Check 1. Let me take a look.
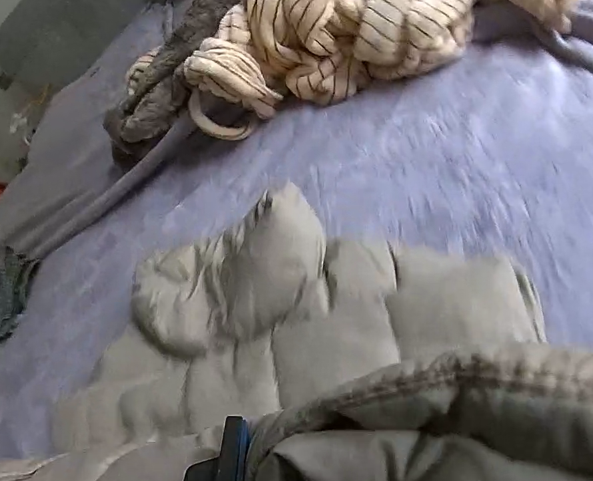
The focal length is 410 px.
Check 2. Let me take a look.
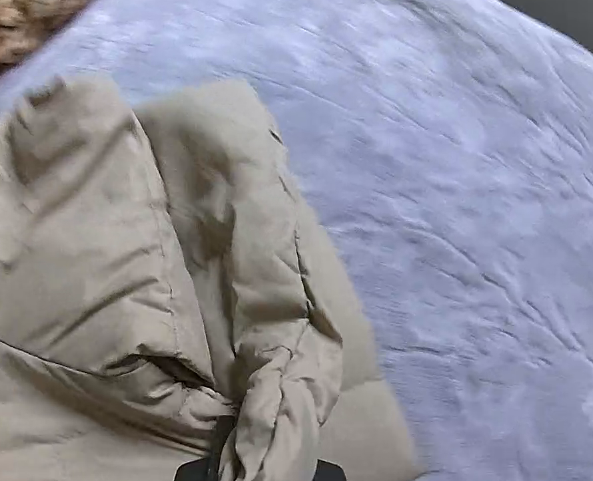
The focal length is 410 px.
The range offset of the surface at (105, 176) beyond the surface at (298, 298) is 3.7 cm.
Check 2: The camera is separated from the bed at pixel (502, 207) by 18.9 cm.
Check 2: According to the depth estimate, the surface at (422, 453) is 15.1 cm from the camera.
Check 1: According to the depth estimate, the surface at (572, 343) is 23.4 cm from the camera.
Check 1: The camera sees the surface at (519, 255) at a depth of 28.8 cm.
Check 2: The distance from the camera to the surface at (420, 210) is 20.2 cm.
